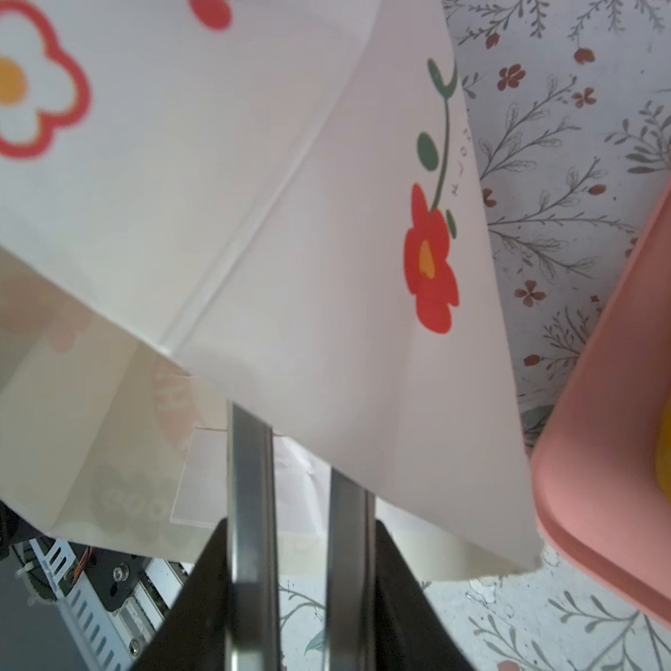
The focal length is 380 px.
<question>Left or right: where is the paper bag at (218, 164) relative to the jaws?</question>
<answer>I'm going with left.</answer>
